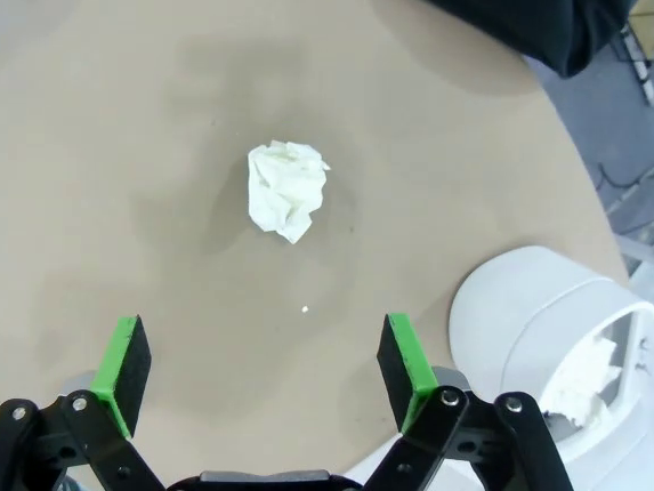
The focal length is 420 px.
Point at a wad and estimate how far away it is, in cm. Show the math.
Pixel: (287, 187)
Endpoints: (272, 231), (293, 143)
Span in the image = √((293 - 272)² + (231 - 143)²) = 90 px
Physical span ≈ 6.0 cm
Distance from the camera = focal length · physical span / span in the image = 420 · 6.0 / 90 = 28.0 cm
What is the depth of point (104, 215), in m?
0.28
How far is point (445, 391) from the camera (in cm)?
9.7
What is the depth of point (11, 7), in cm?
22.6
